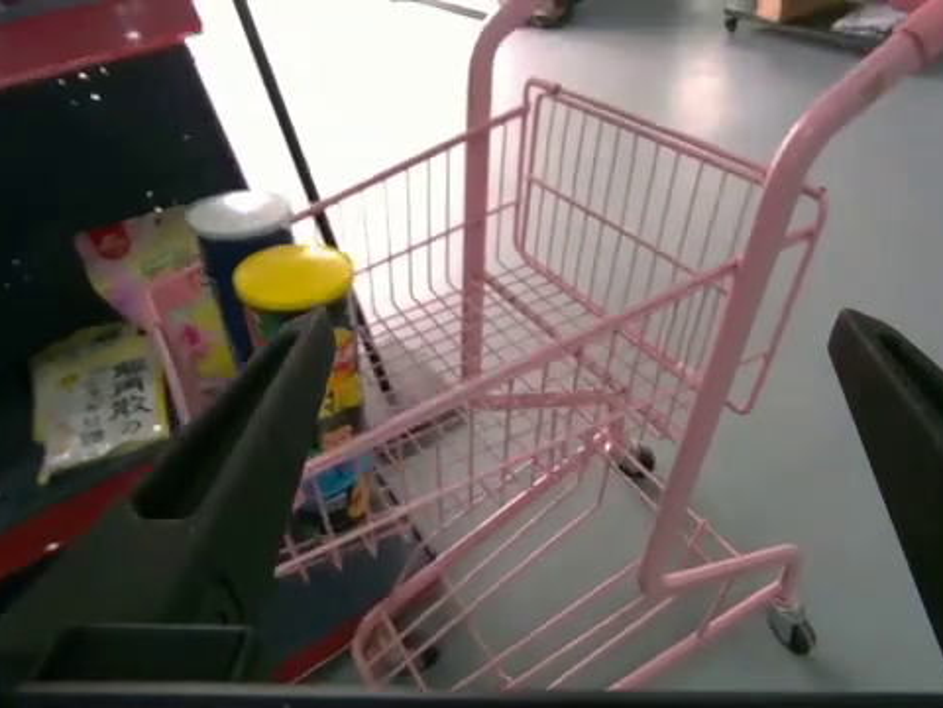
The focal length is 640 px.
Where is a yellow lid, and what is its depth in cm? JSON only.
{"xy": [291, 278], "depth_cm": 36.1}
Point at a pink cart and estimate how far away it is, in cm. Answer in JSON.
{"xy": [554, 596], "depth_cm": 98.9}
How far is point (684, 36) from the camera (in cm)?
314.0
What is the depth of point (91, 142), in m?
0.746
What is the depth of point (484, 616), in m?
0.968
